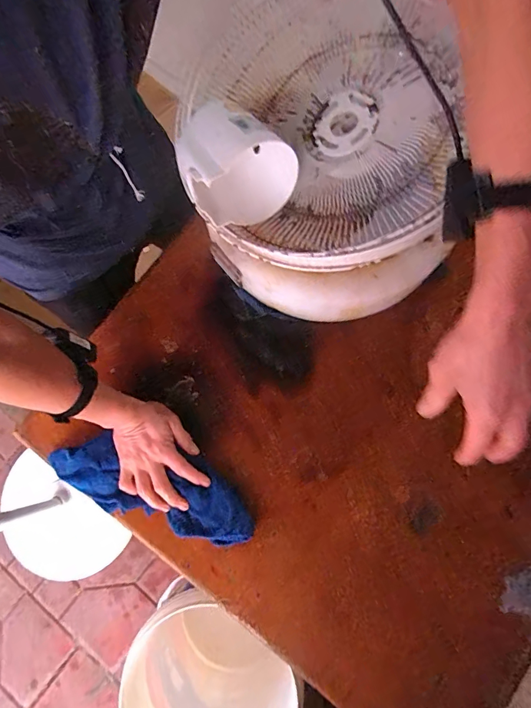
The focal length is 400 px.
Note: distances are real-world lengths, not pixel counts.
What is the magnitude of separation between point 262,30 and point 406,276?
0.43m

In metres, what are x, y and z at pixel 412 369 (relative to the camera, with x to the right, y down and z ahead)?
(0.242, 0.026, 0.649)

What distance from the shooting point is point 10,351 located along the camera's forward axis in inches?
15.60

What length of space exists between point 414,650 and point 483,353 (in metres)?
0.48

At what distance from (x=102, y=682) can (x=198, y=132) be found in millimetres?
1214

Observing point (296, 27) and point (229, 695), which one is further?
point (229, 695)

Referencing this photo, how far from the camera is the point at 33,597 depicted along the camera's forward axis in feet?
3.36

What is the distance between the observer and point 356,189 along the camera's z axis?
0.54 m

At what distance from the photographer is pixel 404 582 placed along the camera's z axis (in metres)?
0.58

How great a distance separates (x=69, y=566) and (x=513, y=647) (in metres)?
0.96

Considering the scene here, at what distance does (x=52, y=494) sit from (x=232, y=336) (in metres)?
0.68

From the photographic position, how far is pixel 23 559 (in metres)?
1.02

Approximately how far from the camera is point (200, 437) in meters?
0.63

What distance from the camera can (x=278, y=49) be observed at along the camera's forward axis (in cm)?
61.3

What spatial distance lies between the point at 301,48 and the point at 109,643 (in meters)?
1.33

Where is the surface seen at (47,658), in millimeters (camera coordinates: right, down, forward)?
(-542, 756, 984)

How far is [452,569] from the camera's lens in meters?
0.57

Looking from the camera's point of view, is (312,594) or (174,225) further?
(174,225)

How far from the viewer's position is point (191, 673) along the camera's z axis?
2.905 ft

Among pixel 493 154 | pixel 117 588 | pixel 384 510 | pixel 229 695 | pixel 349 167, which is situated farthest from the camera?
pixel 117 588

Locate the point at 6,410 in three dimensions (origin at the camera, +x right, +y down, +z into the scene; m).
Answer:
(-0.757, 0.166, 1.158)

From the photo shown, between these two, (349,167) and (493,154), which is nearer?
(493,154)

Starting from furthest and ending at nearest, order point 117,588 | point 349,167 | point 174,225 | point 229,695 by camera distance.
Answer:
1. point 117,588
2. point 229,695
3. point 174,225
4. point 349,167
